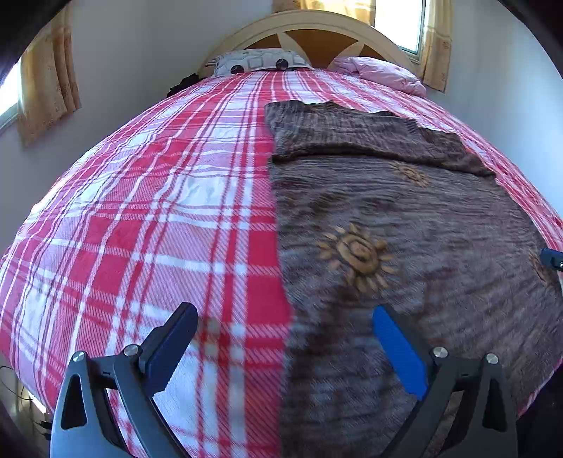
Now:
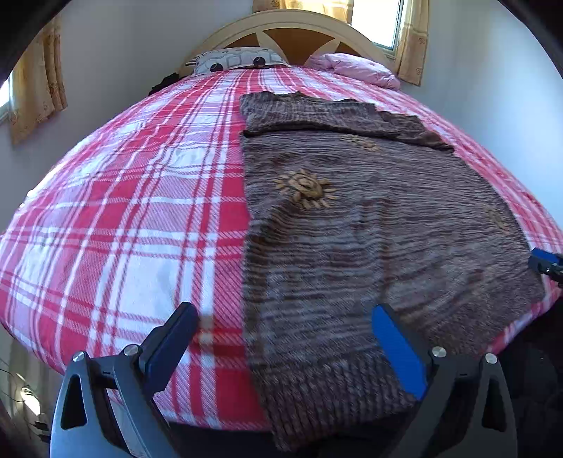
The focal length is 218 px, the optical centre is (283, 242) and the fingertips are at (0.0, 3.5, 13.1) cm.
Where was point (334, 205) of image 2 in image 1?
[392, 282]
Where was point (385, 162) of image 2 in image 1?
[438, 203]
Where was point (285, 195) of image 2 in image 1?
[336, 276]
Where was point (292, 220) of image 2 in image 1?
[343, 312]
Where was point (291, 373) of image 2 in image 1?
out of view
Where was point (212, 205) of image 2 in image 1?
[236, 279]
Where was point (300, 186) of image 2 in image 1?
[353, 257]
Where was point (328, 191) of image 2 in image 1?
[385, 259]
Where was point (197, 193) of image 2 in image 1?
[216, 256]
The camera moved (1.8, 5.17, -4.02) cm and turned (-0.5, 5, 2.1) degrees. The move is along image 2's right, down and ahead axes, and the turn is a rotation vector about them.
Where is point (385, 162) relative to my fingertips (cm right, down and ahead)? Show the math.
Same point in image 1: (438, 203)
Lens distortion: too large to triangulate
Estimated depth ≈ 23.7 cm
Right of the camera ≈ 12.7 cm
Down from the camera ≈ -10.0 cm
From the fingertips = (right, down, depth) − fingertips = (12.7, -10.0, 23.7) − (0.0, 3.5, 13.1) = (12.7, -13.5, 10.6) cm
If I closed now, would that point be between the fingertips? no
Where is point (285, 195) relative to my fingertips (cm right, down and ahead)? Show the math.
Same point in image 1: (336, 276)
Lens distortion: small
With the camera's turn undone = (336, 276) rotated by (0.5, -5, -2.1) degrees = (317, 272)
Parallax in y = 272 − 195 = 77 px
Pixels from centre = 272 − 242 = 30 px
Depth = (focal length × move down − pixels from centre × move ahead) / parallax = (218 × 5.17 − 30 × (-4.02)) / 77 = (1127.06 − (-120.6)) / 77 = 1247.66 / 77 = 16.2 cm
Right of the camera = (x − centre x) × depth / focal length = (285 − 283) × 16.2 / 218 = 0.1 cm
Down from the camera = (y − centre y) × depth / focal length = (195 − 242) × 16.2 / 218 = -3.5 cm
From the fingertips = (right, down, depth) − fingertips = (0.1, -3.5, 16.2) − (0.0, 3.5, 13.1) = (0.1, -7.0, 3.1) cm
If I closed now, would that point be between the fingertips? no
